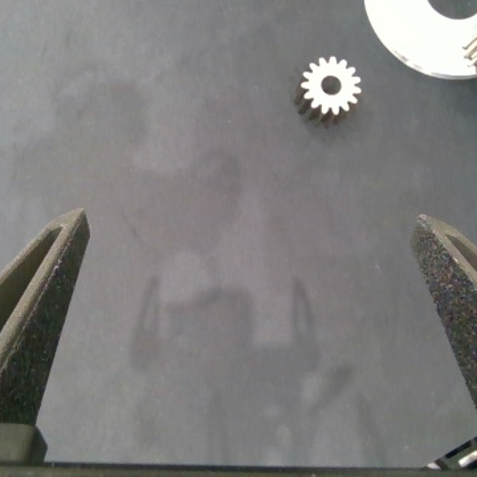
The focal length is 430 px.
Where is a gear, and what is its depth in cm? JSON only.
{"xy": [327, 92], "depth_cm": 31.2}
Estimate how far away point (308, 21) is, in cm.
33.1
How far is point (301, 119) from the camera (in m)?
0.32
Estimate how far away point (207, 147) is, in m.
0.32
